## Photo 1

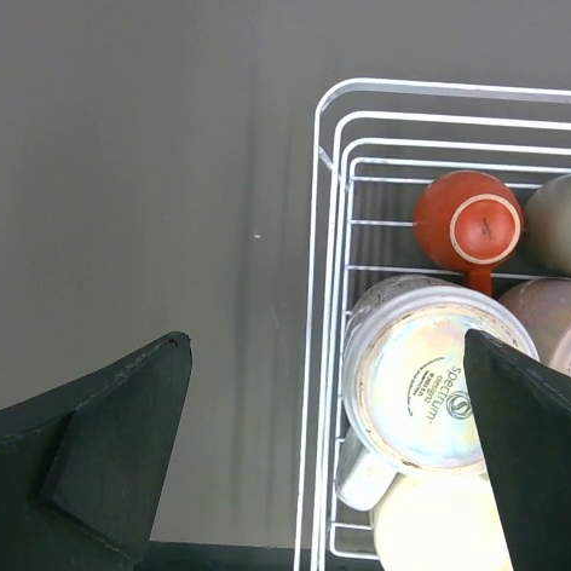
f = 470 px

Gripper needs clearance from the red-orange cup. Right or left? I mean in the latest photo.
left
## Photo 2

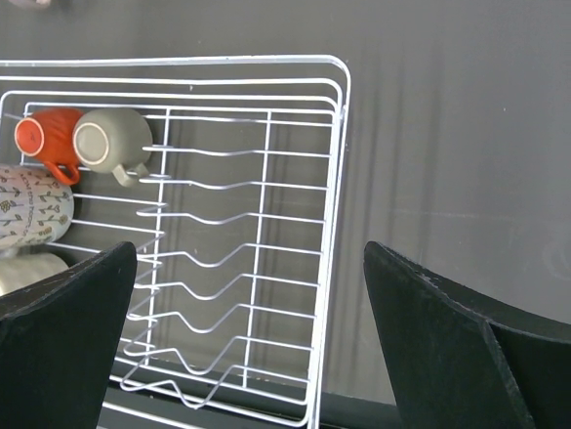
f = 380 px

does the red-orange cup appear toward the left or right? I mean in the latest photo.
left
